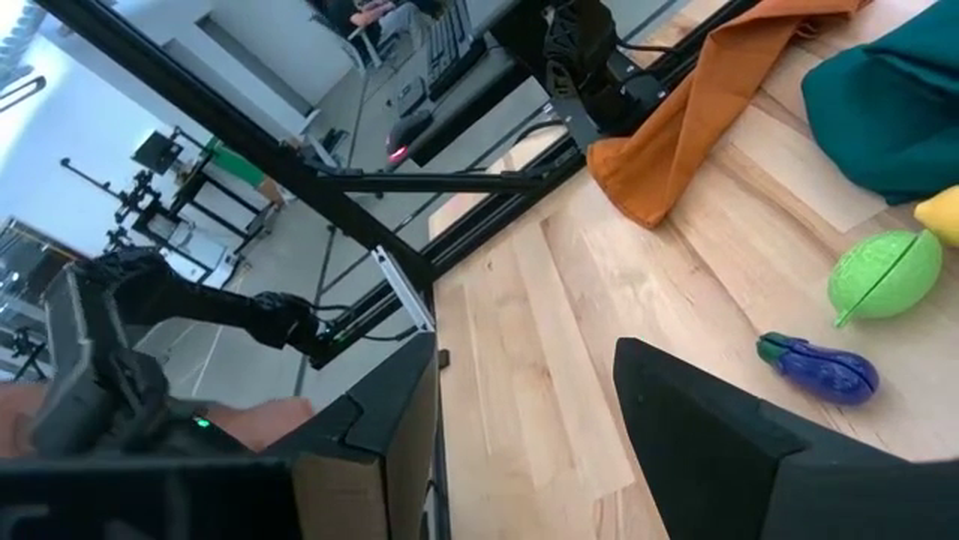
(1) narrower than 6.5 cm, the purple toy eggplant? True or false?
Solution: True
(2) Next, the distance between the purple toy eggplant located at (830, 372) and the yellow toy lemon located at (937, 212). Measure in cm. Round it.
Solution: 13
